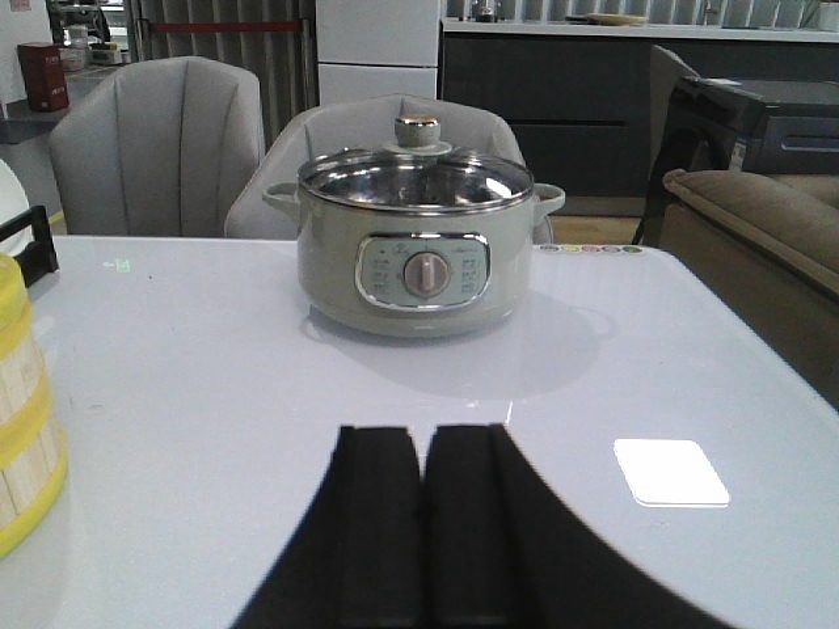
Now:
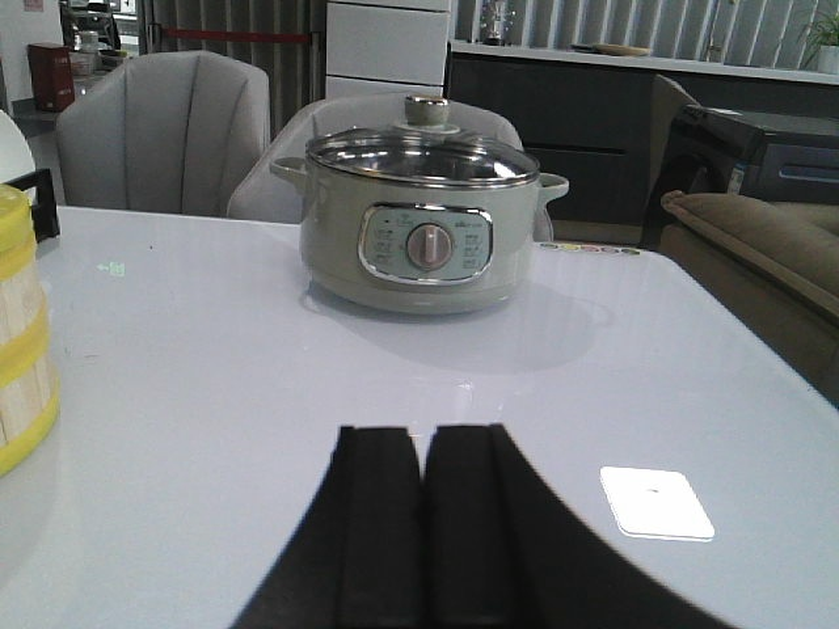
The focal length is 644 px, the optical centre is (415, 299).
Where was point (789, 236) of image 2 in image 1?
[793, 214]
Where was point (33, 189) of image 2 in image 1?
[29, 227]
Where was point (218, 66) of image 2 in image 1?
[207, 71]
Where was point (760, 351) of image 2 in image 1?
[765, 356]
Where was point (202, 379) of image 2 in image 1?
[207, 425]
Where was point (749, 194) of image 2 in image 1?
[751, 169]
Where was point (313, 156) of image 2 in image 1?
[305, 185]
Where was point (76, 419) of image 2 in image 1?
[85, 479]
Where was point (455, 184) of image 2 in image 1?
[450, 210]
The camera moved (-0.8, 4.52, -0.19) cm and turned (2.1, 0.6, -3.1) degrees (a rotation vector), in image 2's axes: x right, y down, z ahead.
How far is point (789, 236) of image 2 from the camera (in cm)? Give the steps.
In image 1: (793, 214)
Lens distortion: small
Corrected for the turn = (793, 214) rotated by (-2.1, -0.6, 3.1) degrees = (786, 258)
Parallax in y = 258 - 236 = 22 px
Pixels from centre = 258 - 299 = -41 px
Depth = (focal length * move down - pixels from centre * move ahead) / parallax = (644 * 4.52 - (-41) * (-0.19)) / 22 = (2910.88 - 7.79) / 22 = 2903.09 / 22 = 132.0 cm
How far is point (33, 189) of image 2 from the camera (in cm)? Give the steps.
In image 1: (29, 227)
Lens distortion: small
Corrected for the turn = (29, 227) rotated by (-2.1, -0.6, 3.1) degrees = (25, 229)
Parallax in y = 229 - 189 = 40 px
Pixels from centre = 229 - 299 = -70 px
Depth = (focal length * move down - pixels from centre * move ahead) / parallax = (644 * 4.52 - (-70) * (-0.19)) / 40 = (2910.88 - 13.3) / 40 = 2897.58 / 40 = 72.4 cm
